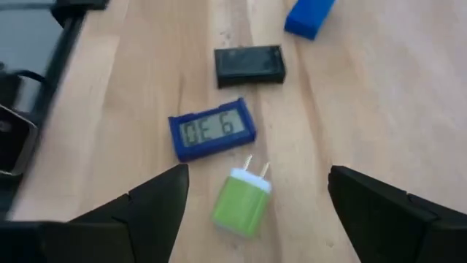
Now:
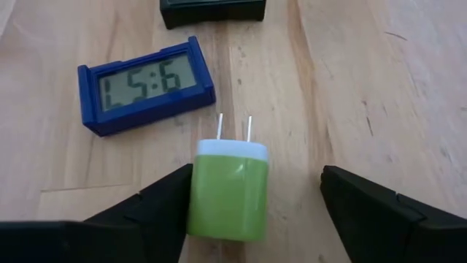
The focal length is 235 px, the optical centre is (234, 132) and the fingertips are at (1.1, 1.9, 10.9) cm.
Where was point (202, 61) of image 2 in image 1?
[249, 114]
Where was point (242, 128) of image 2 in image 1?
[273, 158]
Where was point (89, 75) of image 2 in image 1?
[175, 123]
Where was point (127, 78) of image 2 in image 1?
[198, 124]
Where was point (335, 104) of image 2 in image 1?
[335, 142]
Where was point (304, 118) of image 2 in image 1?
[314, 153]
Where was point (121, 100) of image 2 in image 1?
[195, 139]
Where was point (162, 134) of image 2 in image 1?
[221, 162]
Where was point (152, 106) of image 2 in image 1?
[216, 144]
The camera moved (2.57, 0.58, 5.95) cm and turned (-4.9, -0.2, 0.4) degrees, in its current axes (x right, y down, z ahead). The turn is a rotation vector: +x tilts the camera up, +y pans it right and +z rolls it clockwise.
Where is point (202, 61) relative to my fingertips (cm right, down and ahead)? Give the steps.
Match in image 1: (249, 114)
Lens distortion: small
With the camera's turn undone = (249, 114) rotated by (4.9, 0.2, -0.4) degrees = (250, 93)
Shift in x = 250 - 202 = 48 px
Pixels from centre = 250 - 234 = 16 px
Depth = (focal length * move right - pixels from centre * move ahead) / shift = (235 * 2.57 - 16 * 5.95) / 48 = (603.95 - 95.2) / 48 = 508.75 / 48 = 10.6 cm
Right of the camera = (x - centre x) * depth / focal length = (202 - 234) * 10.6 / 235 = -1.4 cm
Down from the camera = (y - centre y) * depth / focal length = (61 - 132) * 10.6 / 235 = -3.2 cm
Offset = (right, down, depth) - fingertips = (-1.4, -3.2, 10.6) - (1.1, 1.9, 10.9) = (-2.5, -5.1, -0.3) cm
Between the fingers? no
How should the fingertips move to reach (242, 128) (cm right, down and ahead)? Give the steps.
Match in image 1: (273, 158)
Lens distortion: small
With the camera's turn undone = (273, 158) rotated by (4.9, 0.2, -0.4) degrees = (274, 138)
Shift in x = 274 - 242 = 32 px
Pixels from centre = 274 - 234 = 40 px
Depth = (focal length * move right - pixels from centre * move ahead) / shift = (235 * 2.57 - 40 * 5.95) / 32 = (603.95 - 238) / 32 = 365.95 / 32 = 11.4 cm
Right of the camera = (x - centre x) * depth / focal length = (242 - 234) * 11.4 / 235 = 0.4 cm
Down from the camera = (y - centre y) * depth / focal length = (128 - 132) * 11.4 / 235 = -0.2 cm
Offset = (right, down, depth) - fingertips = (0.4, -0.2, 11.4) - (1.1, 1.9, 10.9) = (-0.7, -2.1, 0.5) cm
Between the fingers? maybe
